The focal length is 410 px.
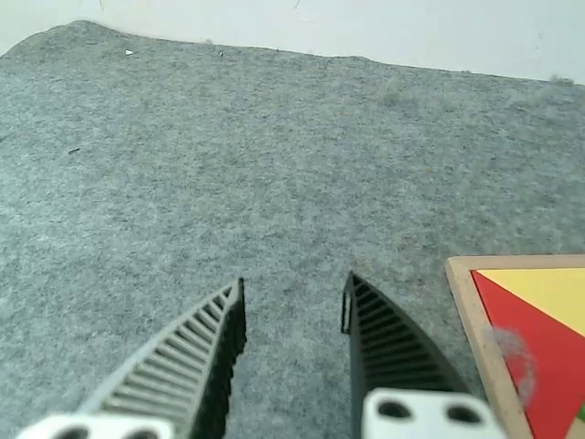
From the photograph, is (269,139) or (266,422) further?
(269,139)

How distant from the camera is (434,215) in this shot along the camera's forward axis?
0.271 metres

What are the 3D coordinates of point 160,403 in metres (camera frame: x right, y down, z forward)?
(-0.025, 0.035, 0.079)

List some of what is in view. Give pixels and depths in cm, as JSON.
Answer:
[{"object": "tray", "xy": [471, 312], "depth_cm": 21.2}]

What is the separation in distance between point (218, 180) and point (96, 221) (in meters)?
0.086

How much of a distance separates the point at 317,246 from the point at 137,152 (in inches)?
6.61

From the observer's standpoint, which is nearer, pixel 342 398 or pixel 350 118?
pixel 342 398

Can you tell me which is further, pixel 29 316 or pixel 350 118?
pixel 350 118

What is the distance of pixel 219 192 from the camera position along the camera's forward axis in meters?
0.291

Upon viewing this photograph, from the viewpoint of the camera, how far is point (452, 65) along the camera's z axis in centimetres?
41.4

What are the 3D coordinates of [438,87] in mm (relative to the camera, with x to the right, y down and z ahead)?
(136, -123, 383)

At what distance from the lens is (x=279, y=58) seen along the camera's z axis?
428 millimetres

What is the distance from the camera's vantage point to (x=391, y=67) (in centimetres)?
41.2

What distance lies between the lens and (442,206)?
0.277m

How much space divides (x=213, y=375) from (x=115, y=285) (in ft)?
0.566

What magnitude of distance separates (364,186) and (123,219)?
165 mm

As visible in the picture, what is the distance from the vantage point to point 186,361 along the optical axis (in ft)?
0.297

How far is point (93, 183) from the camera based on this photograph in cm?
29.9
